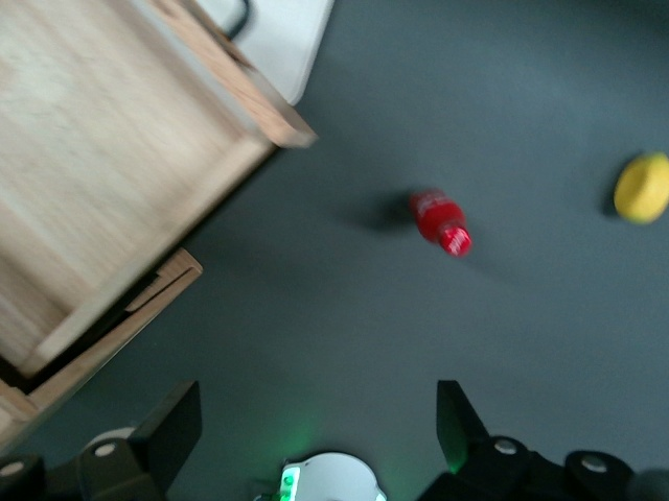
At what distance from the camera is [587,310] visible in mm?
588

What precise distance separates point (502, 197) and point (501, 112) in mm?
112

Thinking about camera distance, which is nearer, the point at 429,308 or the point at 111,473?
the point at 111,473

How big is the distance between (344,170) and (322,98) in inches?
3.80

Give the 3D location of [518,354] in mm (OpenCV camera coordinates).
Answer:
(275, 160, 616)

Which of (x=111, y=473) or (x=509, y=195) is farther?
(x=509, y=195)

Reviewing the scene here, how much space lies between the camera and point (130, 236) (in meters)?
0.358

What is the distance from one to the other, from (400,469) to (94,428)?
543mm

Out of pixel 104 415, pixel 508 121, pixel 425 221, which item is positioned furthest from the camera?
pixel 104 415

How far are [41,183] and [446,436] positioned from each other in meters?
0.390

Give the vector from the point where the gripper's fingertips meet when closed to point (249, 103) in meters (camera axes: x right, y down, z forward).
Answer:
(-0.042, -0.138, 0.076)

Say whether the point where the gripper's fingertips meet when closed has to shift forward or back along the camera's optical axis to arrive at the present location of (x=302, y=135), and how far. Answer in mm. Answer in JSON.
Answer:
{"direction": "forward", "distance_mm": 105}

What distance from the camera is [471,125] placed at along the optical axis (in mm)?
520

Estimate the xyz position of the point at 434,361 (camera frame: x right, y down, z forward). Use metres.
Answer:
(0.147, 0.173, 0.628)

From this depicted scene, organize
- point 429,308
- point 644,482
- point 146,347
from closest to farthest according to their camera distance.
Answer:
point 644,482 → point 429,308 → point 146,347

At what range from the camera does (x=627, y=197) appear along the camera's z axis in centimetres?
50.4

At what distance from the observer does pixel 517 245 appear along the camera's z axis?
0.564 meters

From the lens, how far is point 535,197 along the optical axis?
54.3cm

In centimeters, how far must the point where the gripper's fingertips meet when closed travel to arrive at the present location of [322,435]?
58.9

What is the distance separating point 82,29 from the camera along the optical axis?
31.3 cm

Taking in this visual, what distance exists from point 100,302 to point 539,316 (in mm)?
564

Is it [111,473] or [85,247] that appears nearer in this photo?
[111,473]

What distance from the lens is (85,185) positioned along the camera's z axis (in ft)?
1.142

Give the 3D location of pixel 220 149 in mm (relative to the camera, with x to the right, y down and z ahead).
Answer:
(-99, -84, 332)

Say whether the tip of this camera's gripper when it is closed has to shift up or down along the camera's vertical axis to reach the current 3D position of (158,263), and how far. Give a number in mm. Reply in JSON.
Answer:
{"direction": "up", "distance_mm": 43}

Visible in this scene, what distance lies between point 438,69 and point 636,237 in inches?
14.10

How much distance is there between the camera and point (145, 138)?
0.334 meters
